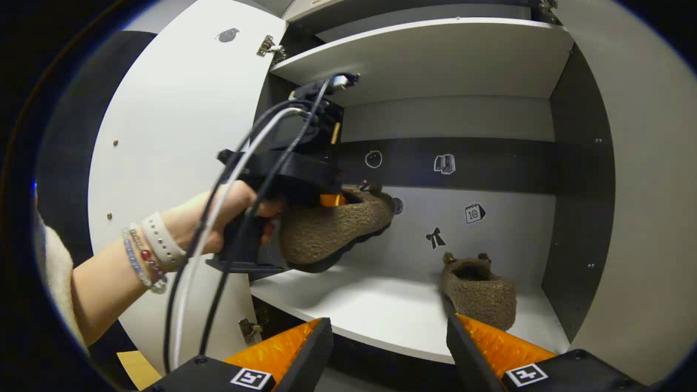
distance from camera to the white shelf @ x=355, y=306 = 31.6 cm
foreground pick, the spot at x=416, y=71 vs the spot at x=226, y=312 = the spot at x=226, y=312
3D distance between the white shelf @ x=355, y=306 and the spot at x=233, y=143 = 34.6 cm
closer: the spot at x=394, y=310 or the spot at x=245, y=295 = the spot at x=394, y=310
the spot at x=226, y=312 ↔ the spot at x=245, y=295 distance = 5.4 cm
